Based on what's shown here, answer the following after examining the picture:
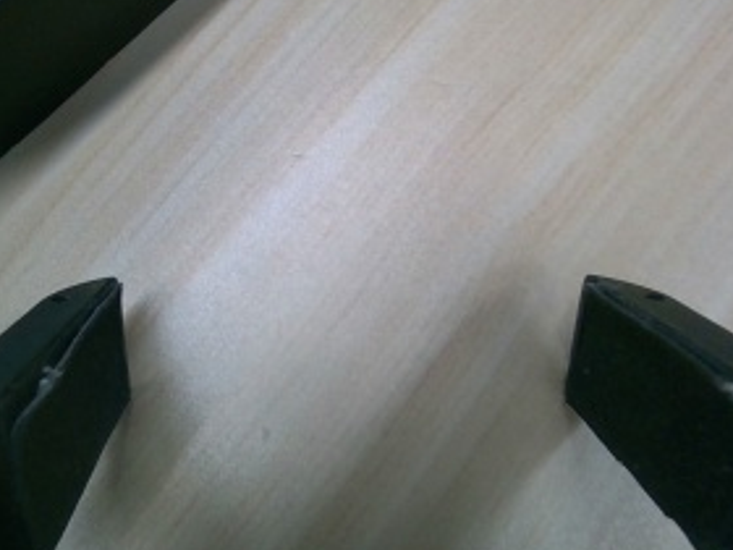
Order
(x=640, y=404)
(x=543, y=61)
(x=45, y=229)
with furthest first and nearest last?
1. (x=543, y=61)
2. (x=45, y=229)
3. (x=640, y=404)

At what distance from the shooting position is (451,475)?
103 mm

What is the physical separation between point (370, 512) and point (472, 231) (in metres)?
0.06

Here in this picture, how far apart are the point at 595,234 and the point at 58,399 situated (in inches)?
3.95

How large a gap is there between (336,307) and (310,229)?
16mm

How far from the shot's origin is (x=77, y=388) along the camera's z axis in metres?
0.07

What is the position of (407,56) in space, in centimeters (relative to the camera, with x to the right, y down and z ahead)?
(0.8, -4.6, 12.2)

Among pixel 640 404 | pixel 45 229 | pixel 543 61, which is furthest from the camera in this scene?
pixel 543 61

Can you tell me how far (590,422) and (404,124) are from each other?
0.214 feet

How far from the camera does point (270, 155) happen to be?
112 mm

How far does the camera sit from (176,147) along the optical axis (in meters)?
0.11

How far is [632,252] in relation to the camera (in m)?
0.12

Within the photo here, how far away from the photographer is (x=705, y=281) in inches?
4.67

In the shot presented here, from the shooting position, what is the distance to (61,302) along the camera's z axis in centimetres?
7.6

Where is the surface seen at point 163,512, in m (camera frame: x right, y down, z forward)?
(-0.035, 0.041, 0.094)

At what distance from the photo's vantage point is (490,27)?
0.417 ft

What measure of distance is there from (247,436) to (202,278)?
0.03m

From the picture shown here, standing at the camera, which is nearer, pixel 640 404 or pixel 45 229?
pixel 640 404

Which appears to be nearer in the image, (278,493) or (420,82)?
(278,493)

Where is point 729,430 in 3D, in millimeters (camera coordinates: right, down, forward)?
(39, 17, 67)

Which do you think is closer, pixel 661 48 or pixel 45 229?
pixel 45 229

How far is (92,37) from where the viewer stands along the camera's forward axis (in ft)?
0.34

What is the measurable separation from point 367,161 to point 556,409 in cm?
5.9
